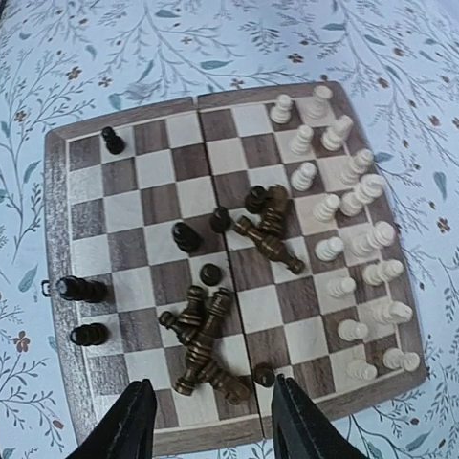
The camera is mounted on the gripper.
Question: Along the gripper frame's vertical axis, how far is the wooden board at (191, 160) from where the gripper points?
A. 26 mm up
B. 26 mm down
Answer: A. 26 mm up

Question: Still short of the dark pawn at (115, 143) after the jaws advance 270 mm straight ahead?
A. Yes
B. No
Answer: B. No

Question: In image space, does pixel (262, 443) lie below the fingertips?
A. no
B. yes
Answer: B. yes

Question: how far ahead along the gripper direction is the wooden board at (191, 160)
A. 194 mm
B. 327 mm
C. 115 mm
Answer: A. 194 mm

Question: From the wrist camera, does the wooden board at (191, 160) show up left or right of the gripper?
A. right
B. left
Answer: B. left

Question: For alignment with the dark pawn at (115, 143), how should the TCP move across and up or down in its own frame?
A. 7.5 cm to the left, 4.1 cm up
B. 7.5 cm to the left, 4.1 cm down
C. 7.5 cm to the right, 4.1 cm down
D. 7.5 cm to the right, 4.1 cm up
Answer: A. 7.5 cm to the left, 4.1 cm up

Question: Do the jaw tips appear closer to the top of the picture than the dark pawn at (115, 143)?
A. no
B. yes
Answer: A. no

